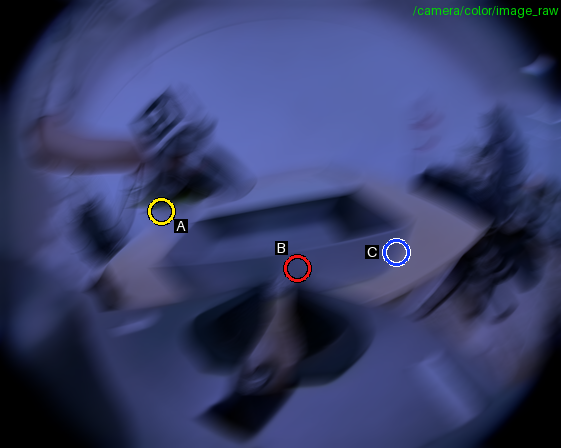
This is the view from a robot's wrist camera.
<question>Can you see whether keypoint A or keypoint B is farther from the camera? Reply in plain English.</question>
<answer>When keypoint A and keypoint B are compared by camera distance, the farther is keypoint A.</answer>
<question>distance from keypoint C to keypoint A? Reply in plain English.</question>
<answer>The 3D distance between keypoint C and keypoint A comes to 34.4cm.</answer>
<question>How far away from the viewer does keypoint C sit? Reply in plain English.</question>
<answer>Looking through the camera, keypoint C is about 10.4cm away.</answer>
